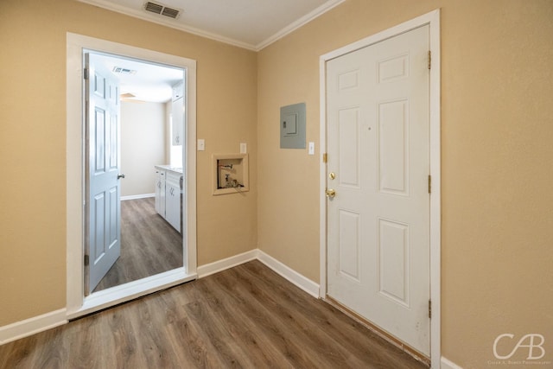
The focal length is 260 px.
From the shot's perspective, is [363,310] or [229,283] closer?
[363,310]

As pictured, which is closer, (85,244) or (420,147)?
(420,147)

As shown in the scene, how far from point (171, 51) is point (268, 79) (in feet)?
3.32

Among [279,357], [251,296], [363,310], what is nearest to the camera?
[279,357]

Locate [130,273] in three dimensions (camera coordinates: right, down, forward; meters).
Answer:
(-1.57, 0.96, 2.79)

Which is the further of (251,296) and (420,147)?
(251,296)

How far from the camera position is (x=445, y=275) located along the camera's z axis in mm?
1522

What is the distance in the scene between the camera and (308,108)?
2396 mm

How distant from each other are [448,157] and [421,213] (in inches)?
14.6

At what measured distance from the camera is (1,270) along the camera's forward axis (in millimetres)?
1804

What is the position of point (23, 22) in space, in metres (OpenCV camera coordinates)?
(-1.77, -1.13, 1.81)

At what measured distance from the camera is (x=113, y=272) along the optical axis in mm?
2781

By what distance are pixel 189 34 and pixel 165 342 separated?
8.80 ft

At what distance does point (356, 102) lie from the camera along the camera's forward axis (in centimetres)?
196

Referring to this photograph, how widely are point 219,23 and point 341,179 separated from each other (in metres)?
1.88

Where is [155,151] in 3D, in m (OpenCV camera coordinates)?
(-3.32, -0.90, 7.07)

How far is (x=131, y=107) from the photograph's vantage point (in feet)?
21.9

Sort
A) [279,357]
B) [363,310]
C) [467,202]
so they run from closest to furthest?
[467,202] < [279,357] < [363,310]

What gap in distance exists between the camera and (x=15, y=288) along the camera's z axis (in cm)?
185

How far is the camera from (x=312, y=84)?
234 centimetres

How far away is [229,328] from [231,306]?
0.94 feet

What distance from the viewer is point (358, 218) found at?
2016 millimetres

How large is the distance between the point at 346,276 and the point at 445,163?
3.78ft
